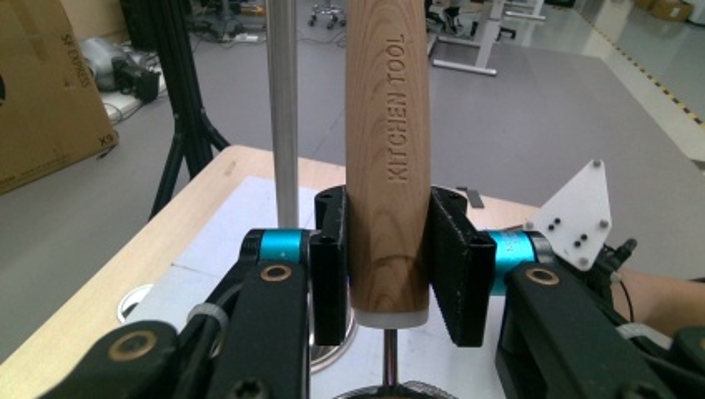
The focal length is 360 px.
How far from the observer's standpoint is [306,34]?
11.084 ft

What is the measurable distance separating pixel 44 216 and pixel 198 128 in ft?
2.21

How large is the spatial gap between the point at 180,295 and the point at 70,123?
5.181 ft

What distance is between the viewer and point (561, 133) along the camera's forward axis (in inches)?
83.82

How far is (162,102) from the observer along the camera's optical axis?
2154 mm

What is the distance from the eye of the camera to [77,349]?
36.8 centimetres

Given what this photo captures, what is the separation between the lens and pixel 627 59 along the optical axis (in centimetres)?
348.1

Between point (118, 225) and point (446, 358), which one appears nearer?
point (446, 358)

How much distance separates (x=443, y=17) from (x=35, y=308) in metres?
3.76

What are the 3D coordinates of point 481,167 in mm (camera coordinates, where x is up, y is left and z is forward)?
(156, -646, 1777)

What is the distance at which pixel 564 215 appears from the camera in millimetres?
287

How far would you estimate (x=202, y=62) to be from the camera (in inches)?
104.13

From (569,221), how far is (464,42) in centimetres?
348.5

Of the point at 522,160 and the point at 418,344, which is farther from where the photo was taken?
the point at 522,160

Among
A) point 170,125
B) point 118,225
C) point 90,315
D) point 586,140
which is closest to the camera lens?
point 90,315

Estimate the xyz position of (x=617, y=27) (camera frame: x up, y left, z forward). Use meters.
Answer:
(2.146, -3.342, 4.468)

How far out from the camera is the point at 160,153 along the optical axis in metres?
1.73

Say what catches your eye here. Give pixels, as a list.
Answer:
- handle (386, 167)
